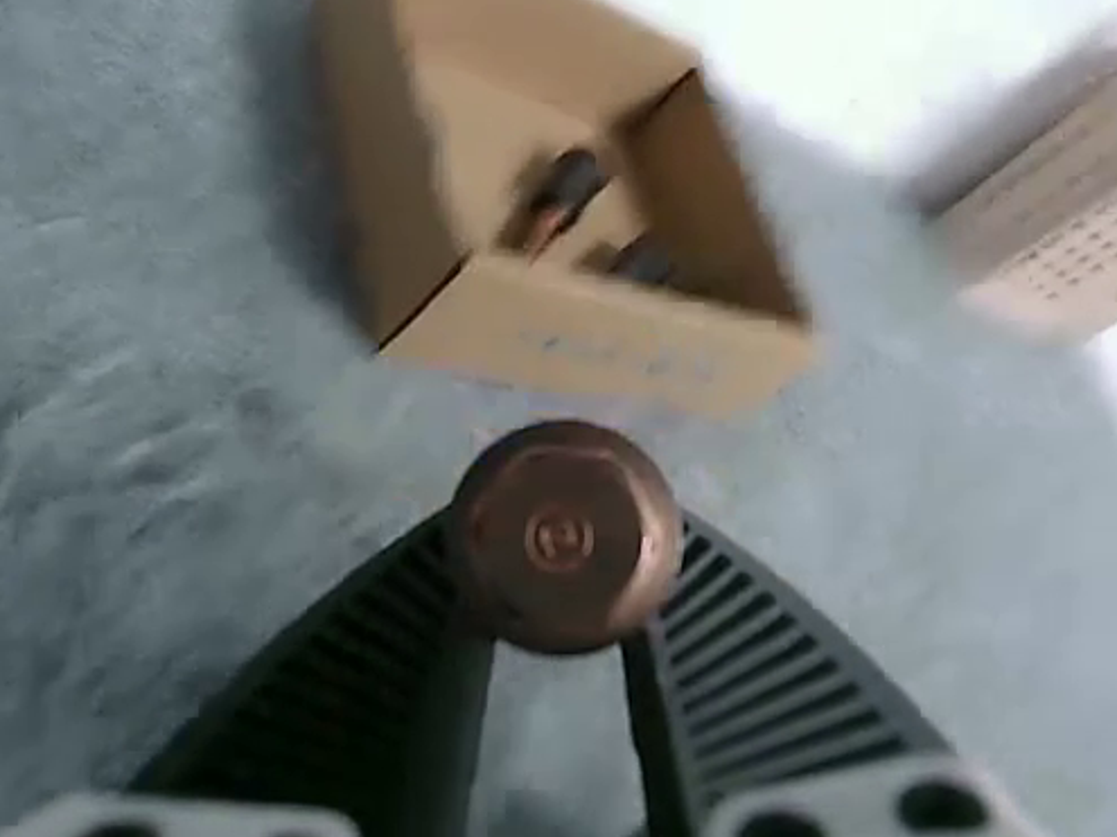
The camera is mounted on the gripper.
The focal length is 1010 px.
The box at pixel <468, 64> or the copper-coloured hex-head metal bolt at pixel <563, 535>: which is more compact in the real world?
1. the copper-coloured hex-head metal bolt 2. the box

1

Which is true of the box at pixel <468, 64> compared with the copper-coloured hex-head metal bolt: it is farther from the camera, or it is closer to the camera?
1. farther 2. closer

1

In this photo, which way must the box at pixel <468, 64> travel vertically to reach the copper-coloured hex-head metal bolt: up or down?
1. down 2. up

1

